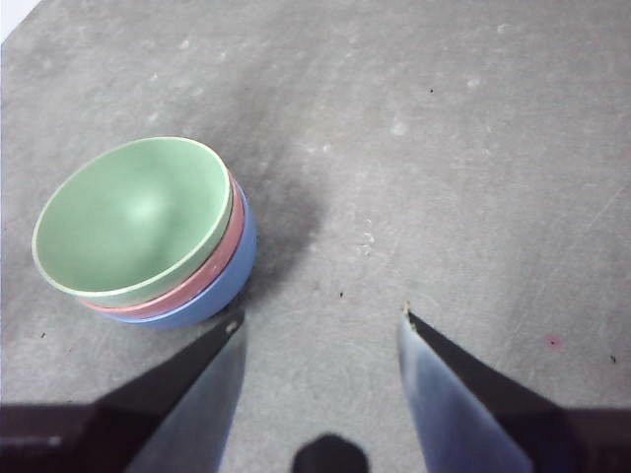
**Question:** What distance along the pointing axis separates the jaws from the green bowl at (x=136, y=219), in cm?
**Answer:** 27.1

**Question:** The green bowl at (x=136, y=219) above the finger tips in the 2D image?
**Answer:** yes

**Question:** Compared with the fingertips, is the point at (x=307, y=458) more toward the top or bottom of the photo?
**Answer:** bottom

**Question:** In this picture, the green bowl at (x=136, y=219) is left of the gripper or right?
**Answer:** left

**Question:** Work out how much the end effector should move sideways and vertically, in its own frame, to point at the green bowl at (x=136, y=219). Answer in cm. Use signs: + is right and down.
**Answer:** -17.0, 6.2

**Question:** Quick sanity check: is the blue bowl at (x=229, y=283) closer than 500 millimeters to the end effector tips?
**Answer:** yes

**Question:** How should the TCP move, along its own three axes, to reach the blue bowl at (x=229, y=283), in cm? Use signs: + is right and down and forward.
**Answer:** -7.2, 8.5, 18.8

